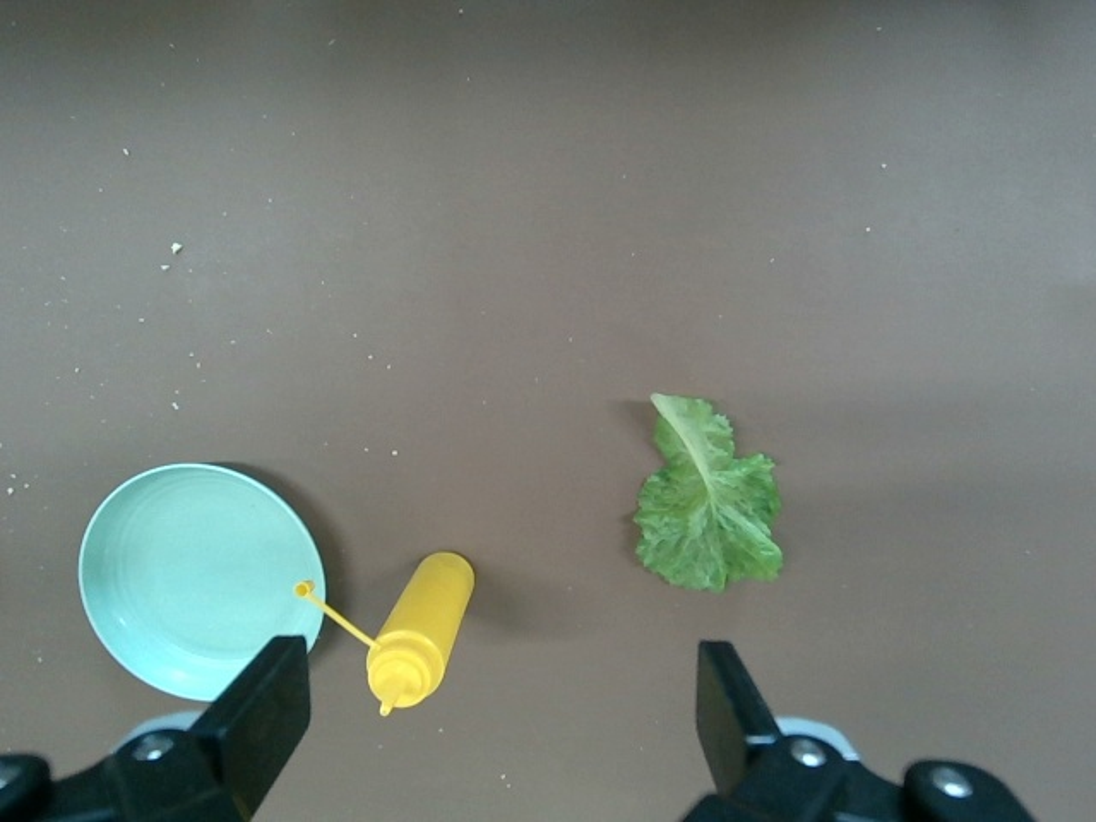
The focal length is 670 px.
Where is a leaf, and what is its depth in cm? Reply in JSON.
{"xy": [706, 514], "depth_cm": 50.3}
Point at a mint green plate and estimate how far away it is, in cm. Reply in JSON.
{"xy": [196, 555], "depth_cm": 53.9}
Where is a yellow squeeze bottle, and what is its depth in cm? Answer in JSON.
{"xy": [413, 646], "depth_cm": 39.3}
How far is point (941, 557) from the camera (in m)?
0.52
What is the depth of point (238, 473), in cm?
50.5
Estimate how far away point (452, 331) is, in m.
0.51
